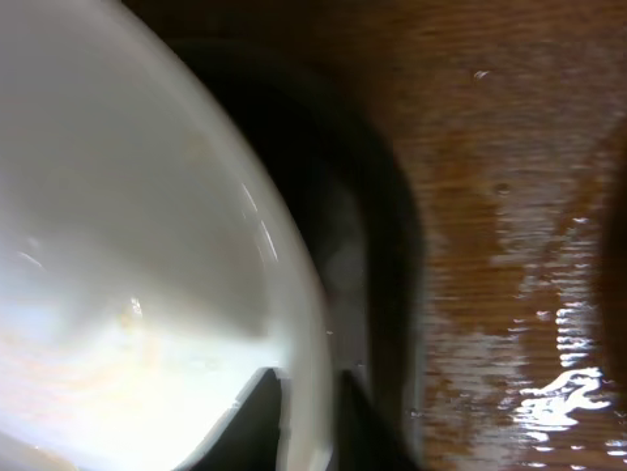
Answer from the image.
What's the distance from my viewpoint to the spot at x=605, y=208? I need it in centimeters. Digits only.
9.4

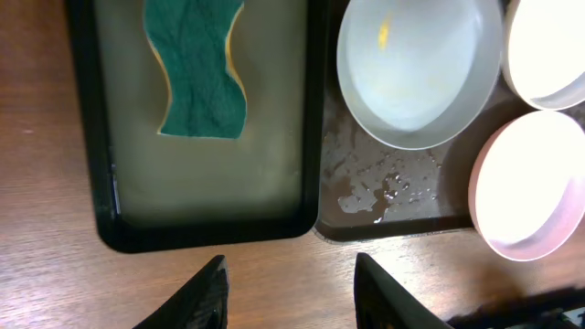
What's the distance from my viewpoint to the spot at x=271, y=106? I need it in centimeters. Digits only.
28.2

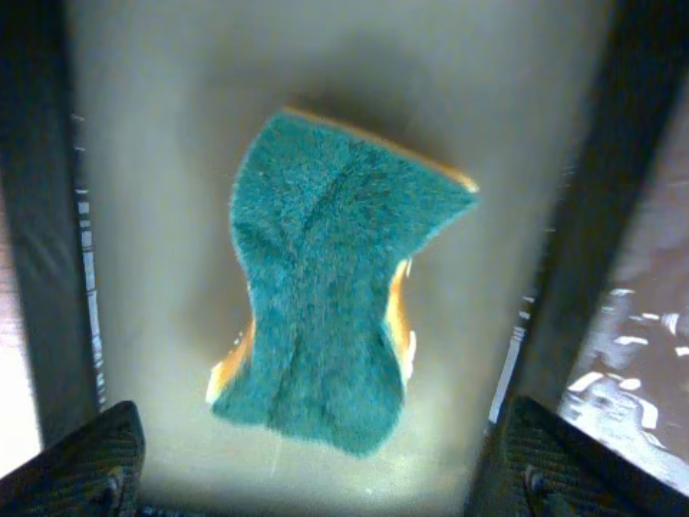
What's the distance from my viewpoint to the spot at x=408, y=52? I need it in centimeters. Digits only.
15.2

